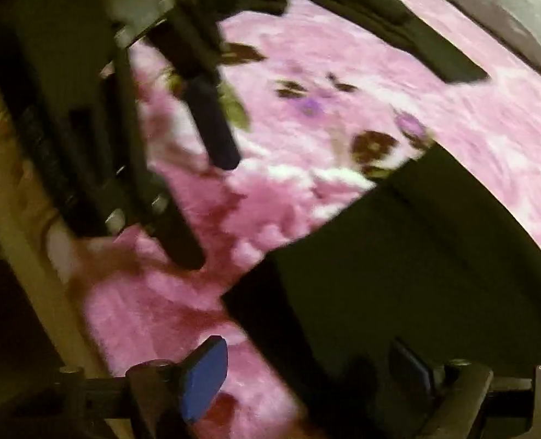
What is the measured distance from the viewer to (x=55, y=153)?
0.379ft

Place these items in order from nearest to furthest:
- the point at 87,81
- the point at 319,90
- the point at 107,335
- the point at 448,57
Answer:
the point at 87,81 < the point at 107,335 < the point at 319,90 < the point at 448,57

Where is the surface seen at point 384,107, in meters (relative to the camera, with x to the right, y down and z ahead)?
(0.096, -0.097, 0.333)

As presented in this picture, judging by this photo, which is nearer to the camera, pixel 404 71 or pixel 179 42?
pixel 179 42

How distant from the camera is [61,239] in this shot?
0.641 ft

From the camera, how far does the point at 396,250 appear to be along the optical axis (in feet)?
0.765

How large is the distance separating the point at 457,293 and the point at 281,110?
175 mm

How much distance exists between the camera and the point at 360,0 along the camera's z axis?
1.461 feet

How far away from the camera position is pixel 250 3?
0.381 metres

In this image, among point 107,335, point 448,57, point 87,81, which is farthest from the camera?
point 448,57

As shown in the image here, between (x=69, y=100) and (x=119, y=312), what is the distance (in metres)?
0.106

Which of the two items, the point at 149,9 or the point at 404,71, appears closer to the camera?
the point at 149,9

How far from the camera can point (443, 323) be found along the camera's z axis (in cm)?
20.9

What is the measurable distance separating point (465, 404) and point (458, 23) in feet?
2.222

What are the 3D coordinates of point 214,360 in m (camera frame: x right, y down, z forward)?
(-0.017, 0.041, 0.115)

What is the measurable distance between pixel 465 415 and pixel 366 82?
332mm

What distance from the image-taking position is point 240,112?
0.280 m

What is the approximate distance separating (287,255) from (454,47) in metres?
0.433

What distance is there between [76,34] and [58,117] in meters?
0.026

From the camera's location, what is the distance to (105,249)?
197 mm

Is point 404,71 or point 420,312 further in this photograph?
point 404,71

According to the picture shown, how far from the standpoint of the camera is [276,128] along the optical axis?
0.914 ft

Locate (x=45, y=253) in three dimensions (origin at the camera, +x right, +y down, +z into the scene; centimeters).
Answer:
(-11.9, 1.6, 19.2)
